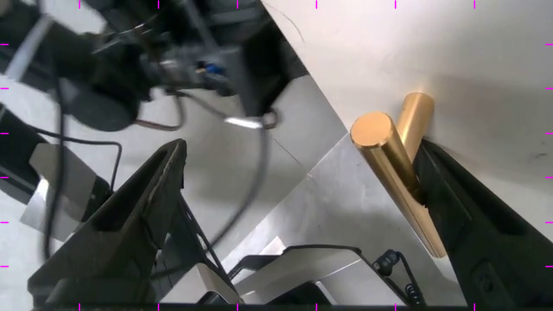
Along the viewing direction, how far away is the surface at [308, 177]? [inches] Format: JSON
{"estimate_in": 36.6}
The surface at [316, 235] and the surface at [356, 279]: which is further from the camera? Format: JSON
{"estimate": "surface at [316, 235]"}
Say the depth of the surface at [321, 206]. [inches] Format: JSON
{"estimate_in": 35.2}
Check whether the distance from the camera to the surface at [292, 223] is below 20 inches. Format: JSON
{"estimate": false}
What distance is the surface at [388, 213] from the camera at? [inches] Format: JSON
{"estimate_in": 29.9}
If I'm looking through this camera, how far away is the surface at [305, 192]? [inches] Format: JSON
{"estimate_in": 37.3}
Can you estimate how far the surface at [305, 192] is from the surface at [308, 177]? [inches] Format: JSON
{"estimate_in": 2.1}
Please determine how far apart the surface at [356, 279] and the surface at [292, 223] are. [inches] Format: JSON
{"estimate_in": 10.6}
